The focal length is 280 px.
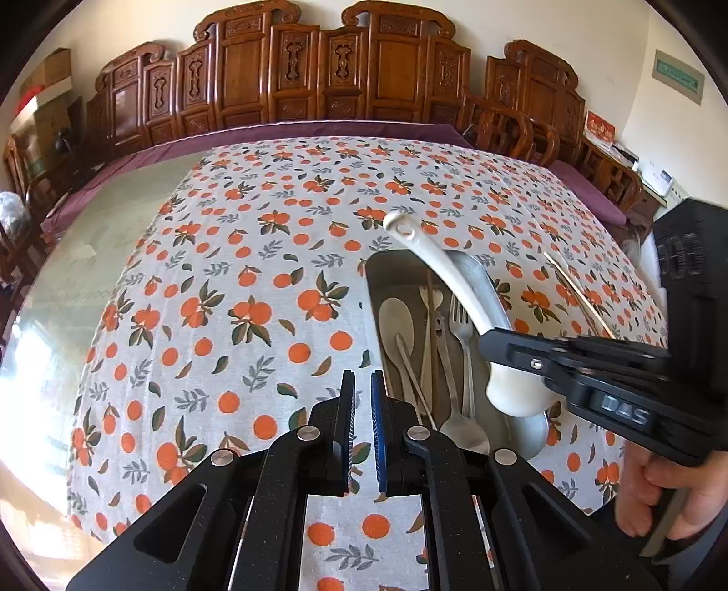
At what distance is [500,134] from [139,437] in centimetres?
122.1

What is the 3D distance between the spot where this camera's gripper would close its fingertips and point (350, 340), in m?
0.137

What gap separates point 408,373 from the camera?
24.6cm

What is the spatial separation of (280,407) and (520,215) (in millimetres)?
501

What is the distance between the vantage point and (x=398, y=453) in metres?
0.076

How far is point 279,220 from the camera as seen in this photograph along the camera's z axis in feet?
1.218

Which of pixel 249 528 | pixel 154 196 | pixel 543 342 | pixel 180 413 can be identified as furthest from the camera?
pixel 154 196

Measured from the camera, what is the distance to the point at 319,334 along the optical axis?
0.879 ft

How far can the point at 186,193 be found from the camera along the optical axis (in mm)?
422

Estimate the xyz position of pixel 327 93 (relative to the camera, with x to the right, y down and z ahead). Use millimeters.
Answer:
(-163, -968, 971)

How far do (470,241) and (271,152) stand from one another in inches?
18.42

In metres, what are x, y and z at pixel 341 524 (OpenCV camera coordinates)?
(-0.017, 0.164, 0.167)

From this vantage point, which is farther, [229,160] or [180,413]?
[229,160]

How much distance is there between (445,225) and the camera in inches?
15.44

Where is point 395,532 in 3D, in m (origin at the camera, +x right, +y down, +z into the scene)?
(0.025, 0.172, 0.165)

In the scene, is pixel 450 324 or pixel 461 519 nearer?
pixel 461 519

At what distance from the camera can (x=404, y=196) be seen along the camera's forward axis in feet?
1.421

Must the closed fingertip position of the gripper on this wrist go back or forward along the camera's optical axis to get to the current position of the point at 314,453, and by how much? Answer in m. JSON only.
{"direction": "back", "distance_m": 0.054}

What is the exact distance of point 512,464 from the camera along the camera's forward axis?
0.202 ft

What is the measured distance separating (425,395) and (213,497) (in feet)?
0.683

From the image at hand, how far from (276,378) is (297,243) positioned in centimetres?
18.1

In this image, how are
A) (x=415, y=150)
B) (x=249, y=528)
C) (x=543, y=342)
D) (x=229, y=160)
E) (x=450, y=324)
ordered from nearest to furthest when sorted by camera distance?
(x=249, y=528)
(x=543, y=342)
(x=450, y=324)
(x=229, y=160)
(x=415, y=150)

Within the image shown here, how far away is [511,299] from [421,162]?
380mm

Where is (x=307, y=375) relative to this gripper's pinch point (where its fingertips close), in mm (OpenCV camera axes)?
(-50, 24, 111)

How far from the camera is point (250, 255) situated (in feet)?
1.071

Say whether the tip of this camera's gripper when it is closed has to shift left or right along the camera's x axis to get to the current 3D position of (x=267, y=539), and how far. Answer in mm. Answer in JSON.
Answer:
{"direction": "left", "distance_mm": 20}

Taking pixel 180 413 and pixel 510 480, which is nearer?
pixel 510 480
